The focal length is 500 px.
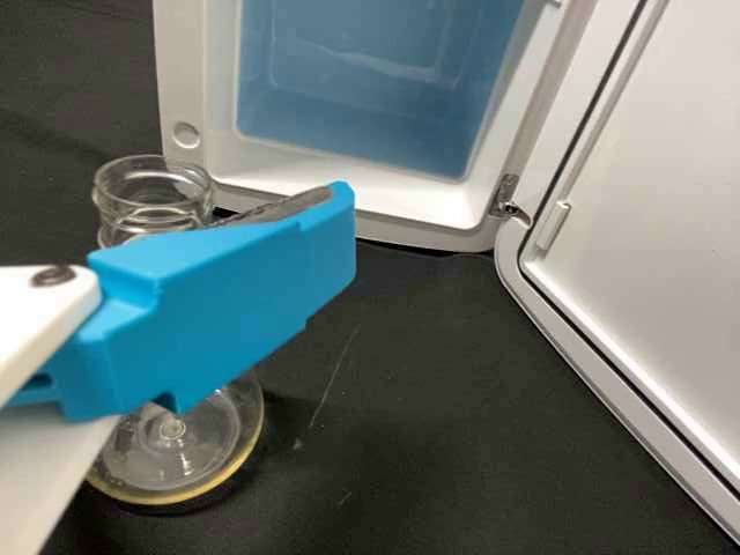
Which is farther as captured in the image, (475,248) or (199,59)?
(475,248)

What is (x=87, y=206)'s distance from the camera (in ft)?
1.195

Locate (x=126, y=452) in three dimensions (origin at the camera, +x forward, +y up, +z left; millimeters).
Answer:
(213, -73, 100)

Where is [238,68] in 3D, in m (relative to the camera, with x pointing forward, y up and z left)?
(0.385, 0.159, 0.096)

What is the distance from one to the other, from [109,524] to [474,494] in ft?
0.529

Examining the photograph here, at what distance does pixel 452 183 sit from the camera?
0.436m

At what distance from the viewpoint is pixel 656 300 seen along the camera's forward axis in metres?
0.273

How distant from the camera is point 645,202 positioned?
27.3cm

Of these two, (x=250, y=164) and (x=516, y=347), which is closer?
(x=516, y=347)

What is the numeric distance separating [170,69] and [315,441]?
24.3 cm

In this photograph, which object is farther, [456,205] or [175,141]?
[456,205]

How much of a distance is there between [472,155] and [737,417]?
0.883ft

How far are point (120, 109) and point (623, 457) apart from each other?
506 millimetres

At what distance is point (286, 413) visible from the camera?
0.261 m

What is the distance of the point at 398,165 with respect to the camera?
1.457ft

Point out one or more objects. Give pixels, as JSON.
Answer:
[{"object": "small clear glass flask", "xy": [152, 200]}]

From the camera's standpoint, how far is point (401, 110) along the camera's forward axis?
455mm

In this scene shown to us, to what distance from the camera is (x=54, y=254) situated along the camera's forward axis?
12.61 inches
